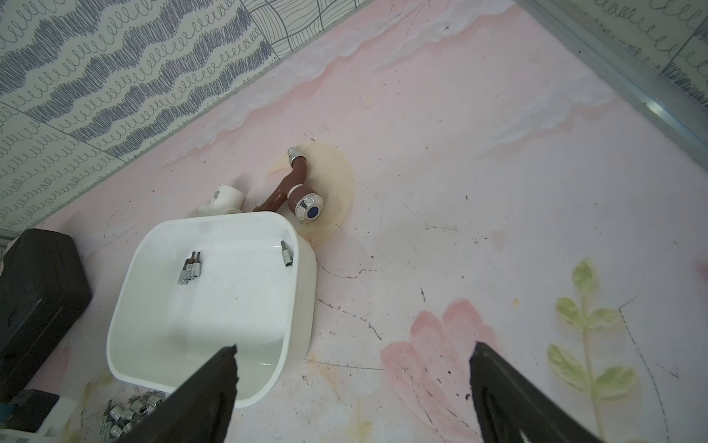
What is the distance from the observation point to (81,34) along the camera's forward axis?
36.2cm

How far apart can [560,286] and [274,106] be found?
1.417ft

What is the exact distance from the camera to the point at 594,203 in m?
0.220

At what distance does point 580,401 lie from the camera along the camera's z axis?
18.4cm

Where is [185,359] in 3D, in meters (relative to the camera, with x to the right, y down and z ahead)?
(-0.206, 0.167, 0.309)

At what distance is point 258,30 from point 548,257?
0.517m

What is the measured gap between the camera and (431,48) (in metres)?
0.339

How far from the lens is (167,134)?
20.84 inches

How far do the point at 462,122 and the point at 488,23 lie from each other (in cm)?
14.3

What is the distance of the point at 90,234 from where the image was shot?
19.09 inches

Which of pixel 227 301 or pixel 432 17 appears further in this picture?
pixel 432 17

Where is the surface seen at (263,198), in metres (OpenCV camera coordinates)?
(-0.126, -0.024, 0.358)

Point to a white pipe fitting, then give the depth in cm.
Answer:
[226, 199], 33.8 cm

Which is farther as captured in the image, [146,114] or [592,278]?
[146,114]

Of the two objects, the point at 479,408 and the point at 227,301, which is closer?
the point at 479,408

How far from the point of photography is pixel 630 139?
22.6 centimetres

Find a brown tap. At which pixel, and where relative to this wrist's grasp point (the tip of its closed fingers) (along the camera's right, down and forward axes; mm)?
[299,184], offset (-67, -89, 224)

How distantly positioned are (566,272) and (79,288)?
67.0cm

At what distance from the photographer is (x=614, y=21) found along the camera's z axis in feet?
0.978
